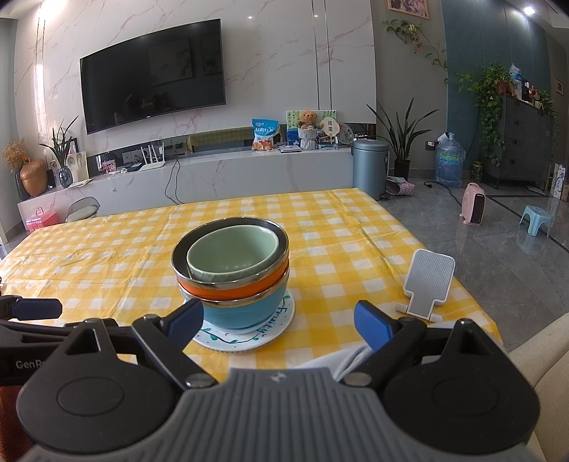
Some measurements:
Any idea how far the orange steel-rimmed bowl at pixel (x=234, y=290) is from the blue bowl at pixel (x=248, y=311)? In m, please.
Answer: 0.03
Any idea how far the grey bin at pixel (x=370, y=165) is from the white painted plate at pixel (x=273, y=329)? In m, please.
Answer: 1.60
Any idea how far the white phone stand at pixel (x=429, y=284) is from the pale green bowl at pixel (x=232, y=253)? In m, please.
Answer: 0.26
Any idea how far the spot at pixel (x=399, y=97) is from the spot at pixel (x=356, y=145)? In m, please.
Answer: 0.77
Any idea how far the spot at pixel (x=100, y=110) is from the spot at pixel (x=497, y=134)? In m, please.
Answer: 3.47
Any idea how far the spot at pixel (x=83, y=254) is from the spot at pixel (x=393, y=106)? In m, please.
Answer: 2.27
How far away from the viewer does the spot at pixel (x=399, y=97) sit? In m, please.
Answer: 1.91
